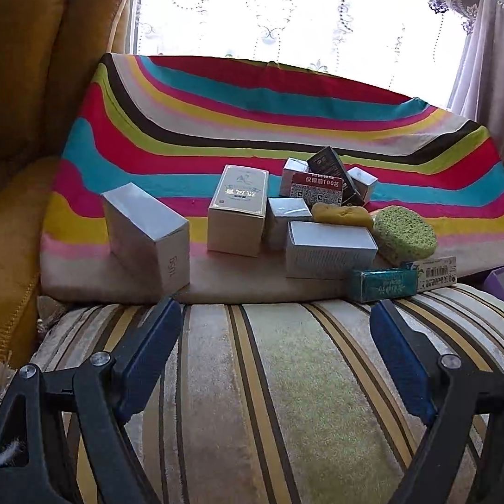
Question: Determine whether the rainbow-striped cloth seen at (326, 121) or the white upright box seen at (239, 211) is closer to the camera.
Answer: It looks like the white upright box is nearer.

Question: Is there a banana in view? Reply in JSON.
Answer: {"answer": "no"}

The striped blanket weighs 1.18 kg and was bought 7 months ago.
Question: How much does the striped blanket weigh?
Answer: The striped blanket weighs 1.18 kg.

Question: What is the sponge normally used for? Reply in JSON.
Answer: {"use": "washing or scrubbing"}

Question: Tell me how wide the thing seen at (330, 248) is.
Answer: Around 51 mm across.

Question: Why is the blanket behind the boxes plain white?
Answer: The blanket isn't plain white; it has multicoloured stripes.

